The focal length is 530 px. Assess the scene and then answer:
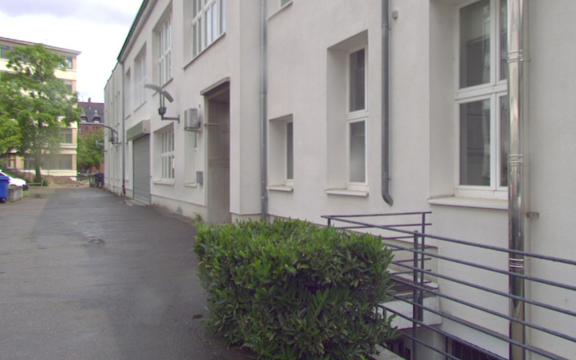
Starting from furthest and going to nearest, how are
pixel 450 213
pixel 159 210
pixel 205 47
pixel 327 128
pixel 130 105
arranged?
pixel 130 105
pixel 159 210
pixel 205 47
pixel 327 128
pixel 450 213

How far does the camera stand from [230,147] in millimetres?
12178

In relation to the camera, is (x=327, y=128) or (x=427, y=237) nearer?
(x=427, y=237)

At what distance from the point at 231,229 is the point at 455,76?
6.99 metres

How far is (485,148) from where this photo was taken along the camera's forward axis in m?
7.26

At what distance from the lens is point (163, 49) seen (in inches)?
847

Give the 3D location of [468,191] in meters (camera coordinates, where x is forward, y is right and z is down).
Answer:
(6.28, 2.17, 0.14)

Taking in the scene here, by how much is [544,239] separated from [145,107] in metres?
22.2

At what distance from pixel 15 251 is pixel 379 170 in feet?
23.2

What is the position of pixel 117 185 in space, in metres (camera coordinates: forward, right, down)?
(35.84, -11.29, 0.36)

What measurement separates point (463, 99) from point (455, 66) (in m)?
0.42

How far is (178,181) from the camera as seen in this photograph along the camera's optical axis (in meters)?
17.9

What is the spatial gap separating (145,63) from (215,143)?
13425 millimetres

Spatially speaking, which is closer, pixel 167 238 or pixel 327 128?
pixel 327 128

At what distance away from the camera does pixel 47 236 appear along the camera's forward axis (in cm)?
1253

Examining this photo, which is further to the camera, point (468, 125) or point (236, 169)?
point (236, 169)

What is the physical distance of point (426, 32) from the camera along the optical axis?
6.41m

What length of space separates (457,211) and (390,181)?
4.44 feet

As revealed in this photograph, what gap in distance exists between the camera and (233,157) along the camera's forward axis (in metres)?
12.0

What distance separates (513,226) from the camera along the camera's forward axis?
205 inches

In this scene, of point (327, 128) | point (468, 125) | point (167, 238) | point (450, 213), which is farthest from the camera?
point (167, 238)

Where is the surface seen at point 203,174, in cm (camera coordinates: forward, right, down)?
(1450, -228, -14)

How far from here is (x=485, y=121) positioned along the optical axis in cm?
729
